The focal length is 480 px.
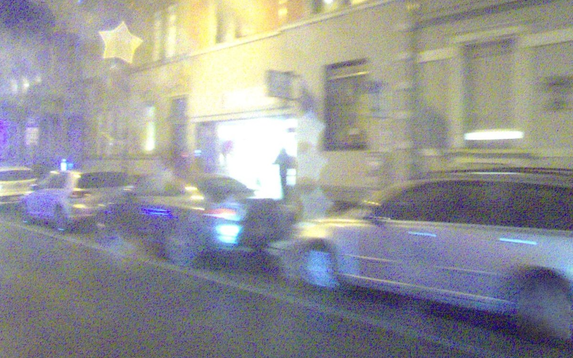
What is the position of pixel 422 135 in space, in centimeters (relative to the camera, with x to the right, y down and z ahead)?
(287, -88, 973)

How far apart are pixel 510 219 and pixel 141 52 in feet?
56.2

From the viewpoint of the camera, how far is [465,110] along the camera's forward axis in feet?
29.7

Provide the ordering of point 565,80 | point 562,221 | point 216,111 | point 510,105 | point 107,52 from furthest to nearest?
point 107,52 → point 216,111 → point 510,105 → point 565,80 → point 562,221

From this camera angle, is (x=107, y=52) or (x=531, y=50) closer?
(x=531, y=50)

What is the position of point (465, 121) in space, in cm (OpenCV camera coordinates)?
(354, -111, 906)

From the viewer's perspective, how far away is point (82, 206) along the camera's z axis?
11354 mm

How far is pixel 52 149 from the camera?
26.4 meters

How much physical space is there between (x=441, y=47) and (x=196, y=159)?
31.1ft

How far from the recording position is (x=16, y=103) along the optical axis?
95.5ft

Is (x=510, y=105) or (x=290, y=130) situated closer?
(x=510, y=105)

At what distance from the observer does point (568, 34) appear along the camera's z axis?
7497 mm

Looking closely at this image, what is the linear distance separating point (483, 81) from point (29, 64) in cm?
2844

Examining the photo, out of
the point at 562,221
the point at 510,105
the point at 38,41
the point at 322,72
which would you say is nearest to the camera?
the point at 562,221

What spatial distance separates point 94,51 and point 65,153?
603 centimetres

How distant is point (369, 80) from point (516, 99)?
3924 millimetres

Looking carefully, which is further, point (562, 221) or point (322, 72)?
point (322, 72)

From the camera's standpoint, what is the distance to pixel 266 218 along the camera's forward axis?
24.4 ft

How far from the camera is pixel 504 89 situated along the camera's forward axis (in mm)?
8551

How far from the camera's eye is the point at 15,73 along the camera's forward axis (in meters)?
32.3

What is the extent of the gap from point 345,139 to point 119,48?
1268cm

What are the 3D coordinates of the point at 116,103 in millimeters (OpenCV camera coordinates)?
(-6945, -3059, 20367)

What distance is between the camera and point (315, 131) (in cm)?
1186
